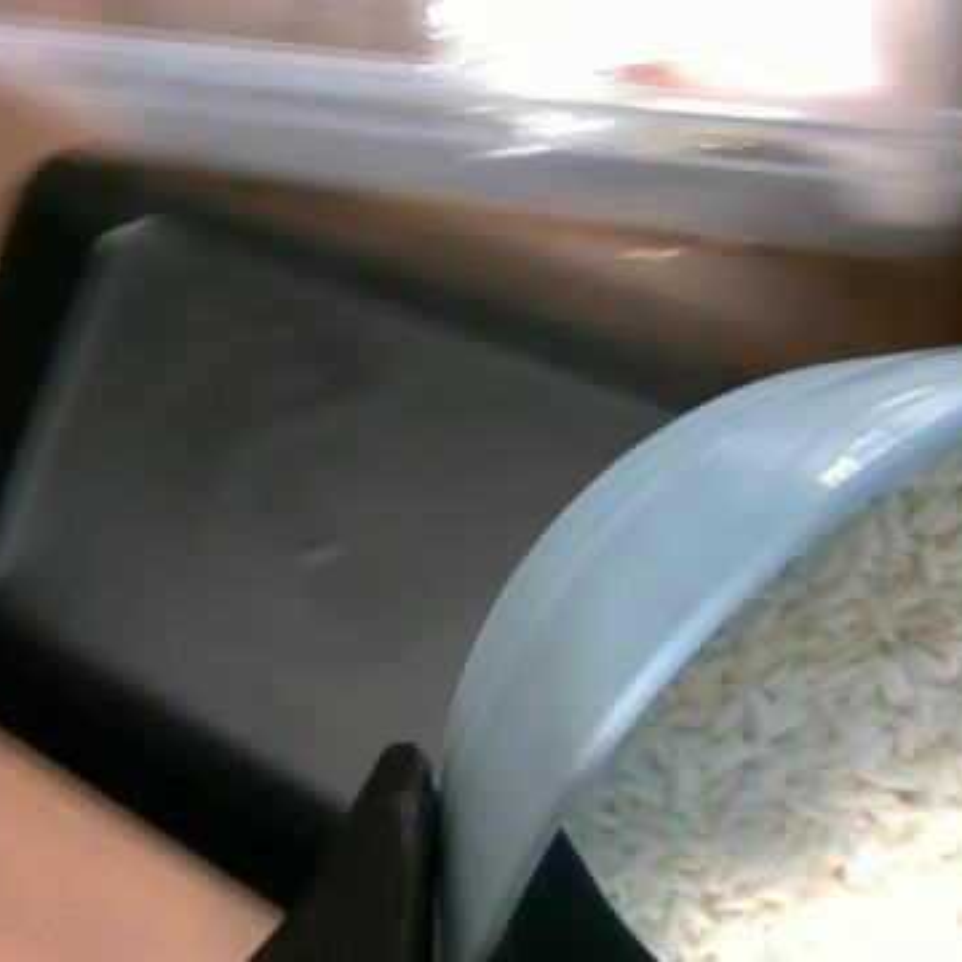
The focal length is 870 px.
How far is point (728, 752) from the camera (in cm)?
10.6
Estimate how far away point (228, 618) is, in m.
0.30
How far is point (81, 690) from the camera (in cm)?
31.3
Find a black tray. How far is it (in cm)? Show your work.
Position in the image: (268, 442)
Opposite edges: (170, 831), (380, 265)
Size in the image = √((380 - 170)² + (831 - 265)²) = 604 px
Real size ≈ 20.1 cm
Distance = focal length · real size / size in the image = 870 · 20.1 / 604 = 29.0 cm
